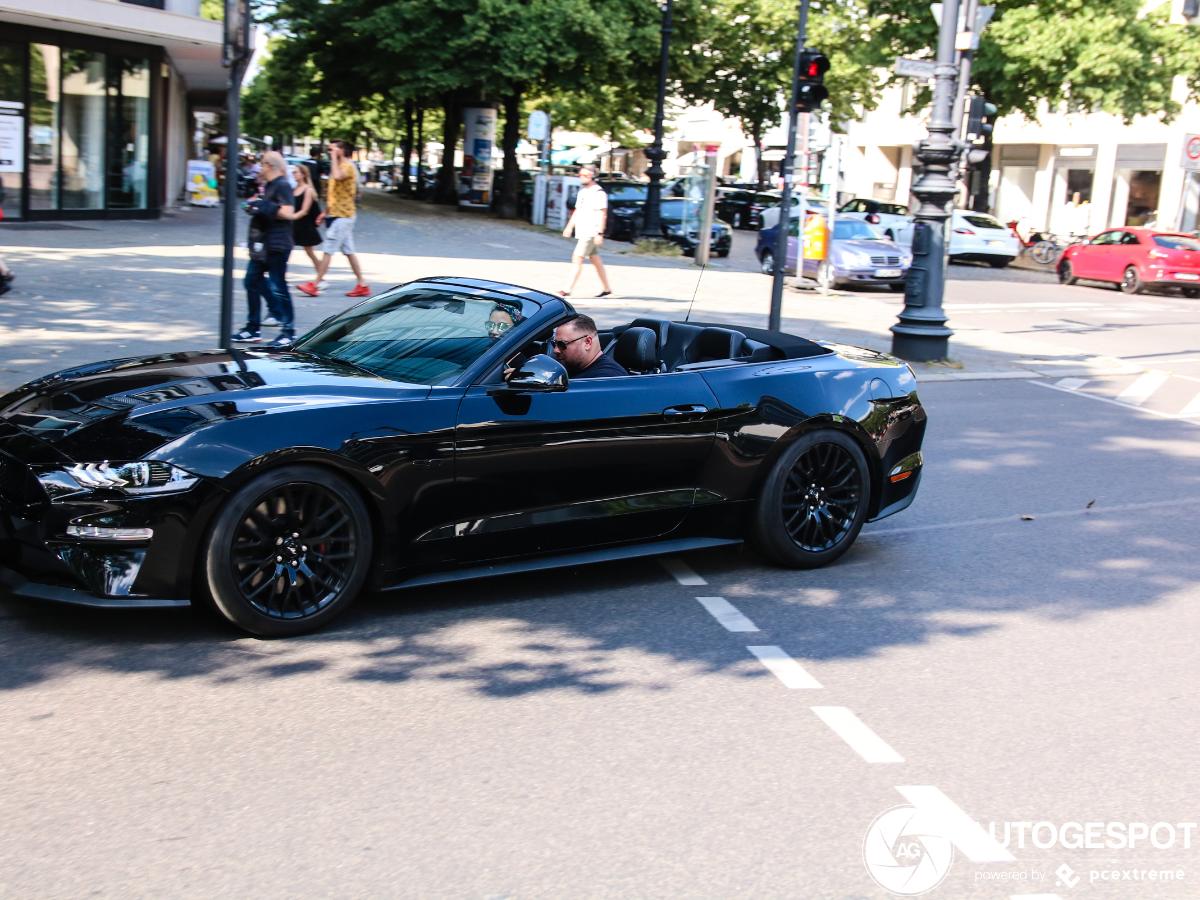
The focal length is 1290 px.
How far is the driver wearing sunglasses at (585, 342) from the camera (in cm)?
575.4
